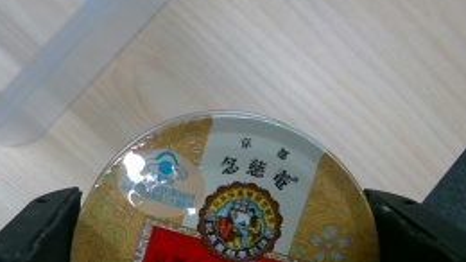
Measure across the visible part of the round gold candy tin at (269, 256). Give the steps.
Actual span ≈ 6.5 cm
Endpoints: (72, 256), (377, 256)
Span in pixels = 377 - 72 = 305 px
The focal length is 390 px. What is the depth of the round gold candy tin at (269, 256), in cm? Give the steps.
Depth = focal length · actual span / span in pixels = 390 · 6.5 / 305 = 8.3 cm
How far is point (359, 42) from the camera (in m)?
0.268
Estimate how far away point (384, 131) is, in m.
0.273
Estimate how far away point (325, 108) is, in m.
0.267
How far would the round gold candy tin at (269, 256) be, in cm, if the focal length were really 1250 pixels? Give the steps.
Depth = focal length · actual span / span in pixels = 1250 · 6.5 / 305 = 26.6 cm
